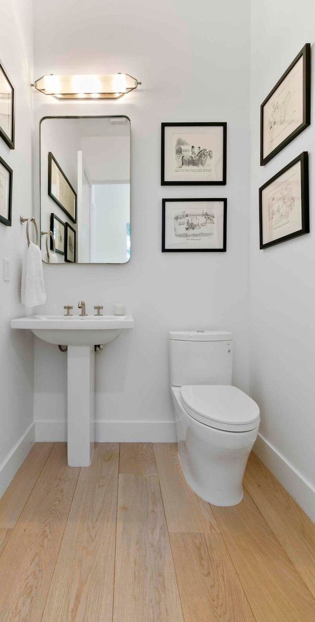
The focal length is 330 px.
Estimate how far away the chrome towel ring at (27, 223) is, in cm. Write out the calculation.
Opposite edges: (28, 218), (37, 246)
True size: about 15.8 cm
Apparent size = sqrt((37 - 28)^2 + (246 - 218)^2) = 29 px
Distance from the camera = focal length * true size / apparent size = 330 * 15.8 / 29 = 179.8 cm
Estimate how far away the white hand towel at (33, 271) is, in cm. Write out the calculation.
Opposite edges: (32, 242), (31, 308)
True size: about 34.4 cm
Apparent size = sqrt((32 - 31)^2 + (308 - 242)^2) = 66 px
Distance from the camera = focal length * true size / apparent size = 330 * 34.4 / 66 = 172.0 cm
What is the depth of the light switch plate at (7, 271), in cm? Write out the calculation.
Opposite edges: (6, 259), (6, 281)
True size: about 10.7 cm
Apparent size = 281 - 259 = 22 px
Distance from the camera = focal length * true size / apparent size = 330 * 10.7 / 22 = 160.5 cm
